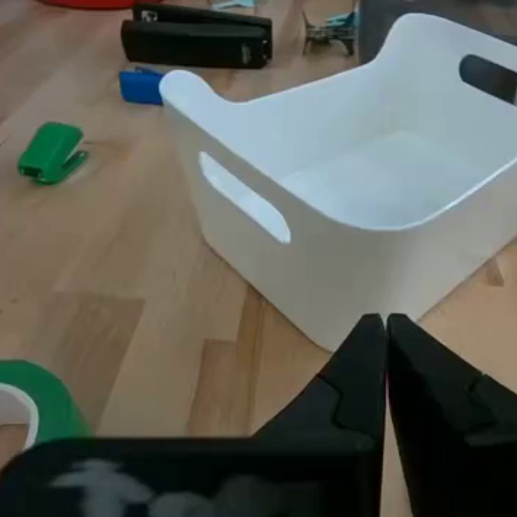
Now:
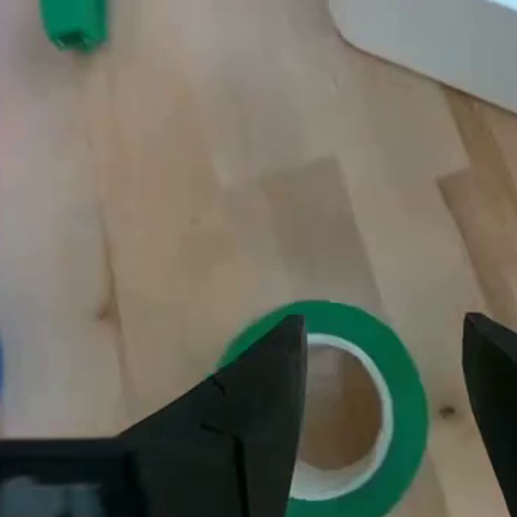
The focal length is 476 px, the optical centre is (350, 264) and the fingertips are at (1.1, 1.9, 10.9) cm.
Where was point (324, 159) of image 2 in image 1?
[138, 299]
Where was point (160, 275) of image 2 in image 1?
out of view
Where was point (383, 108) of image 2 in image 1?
[201, 284]
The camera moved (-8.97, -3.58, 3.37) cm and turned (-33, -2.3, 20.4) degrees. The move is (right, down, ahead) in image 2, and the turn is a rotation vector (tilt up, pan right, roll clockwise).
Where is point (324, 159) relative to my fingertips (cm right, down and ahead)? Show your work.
In image 1: (138, 299)
Lens distortion: small
Corrected for the turn = (138, 299) rotated by (33, 2.3, -20.4) degrees = (120, 91)
Disparity in x = 120 - 324 = -204 px
Pixels from centre = 120 - 350 = -230 px
Depth = (focal length * move right - pixels from centre * move ahead) / disparity = (476 * (-8.97) - (-230) * 3.37) / (-204) = (-4269.72 - (-775.1)) / (-204) = -3494.62 / (-204) = 17.1 cm
Right of the camera = (x - centre x) * depth / focal length = (324 - 350) * 17.1 / 476 = -0.9 cm
Down from the camera = (y - centre y) * depth / focal length = (159 - 264) * 17.1 / 476 = -3.8 cm
Offset = (right, down, depth) - fingertips = (-0.9, -3.8, 17.1) - (1.1, 1.9, 10.9) = (-2.0, -5.7, 6.2) cm
Would closing now pinch that exact spot? no
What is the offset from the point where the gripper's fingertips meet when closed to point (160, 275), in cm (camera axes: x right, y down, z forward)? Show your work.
In image 1: out of view, so can't triangulate
Estimated depth ≈ 16.5 cm
Right of the camera = (x - centre x) * depth / focal length = (160 - 350) * 16.5 / 476 = -6.6 cm
Down from the camera = (y - centre y) * depth / focal length = (275 - 264) * 16.5 / 476 = 0.4 cm
Offset = (right, down, depth) - fingertips = (-6.6, 0.4, 16.5) - (1.1, 1.9, 10.9) = (-7.7, -1.5, 5.6) cm
Would closing now pinch that exact spot? no
